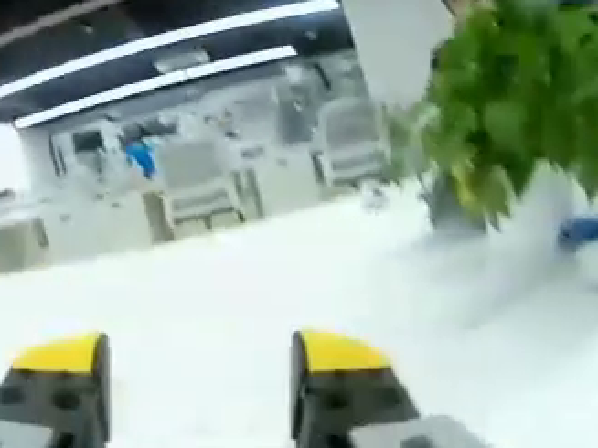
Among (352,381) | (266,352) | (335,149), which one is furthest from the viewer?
(335,149)

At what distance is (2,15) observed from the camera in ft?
7.393

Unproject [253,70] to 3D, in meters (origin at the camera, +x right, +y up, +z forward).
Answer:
(-0.551, 1.999, 4.712)

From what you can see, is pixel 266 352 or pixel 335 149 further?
pixel 335 149

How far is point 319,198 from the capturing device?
2.560 metres

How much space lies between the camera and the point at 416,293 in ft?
1.506

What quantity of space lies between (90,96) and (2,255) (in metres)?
2.378

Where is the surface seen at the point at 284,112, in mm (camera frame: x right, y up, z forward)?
(-108, 939, 3166)

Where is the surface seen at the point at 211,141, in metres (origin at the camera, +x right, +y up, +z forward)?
(-0.550, 0.519, 2.338)

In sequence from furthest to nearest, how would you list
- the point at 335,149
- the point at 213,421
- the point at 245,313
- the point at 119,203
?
the point at 335,149
the point at 119,203
the point at 245,313
the point at 213,421

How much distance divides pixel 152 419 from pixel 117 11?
4.061 metres

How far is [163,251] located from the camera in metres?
0.881

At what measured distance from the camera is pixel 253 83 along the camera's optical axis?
4.723 meters

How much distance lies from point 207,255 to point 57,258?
2137 mm

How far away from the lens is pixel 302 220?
2.953ft

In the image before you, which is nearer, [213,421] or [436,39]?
[213,421]

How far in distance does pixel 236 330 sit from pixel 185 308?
124mm

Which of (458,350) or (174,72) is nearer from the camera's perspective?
(458,350)

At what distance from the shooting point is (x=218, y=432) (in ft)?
0.956

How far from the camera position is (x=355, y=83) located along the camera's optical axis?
5.419 m

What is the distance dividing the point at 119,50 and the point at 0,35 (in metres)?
1.538

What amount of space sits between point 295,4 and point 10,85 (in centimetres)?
380.5

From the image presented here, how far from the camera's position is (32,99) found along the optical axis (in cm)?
374.3
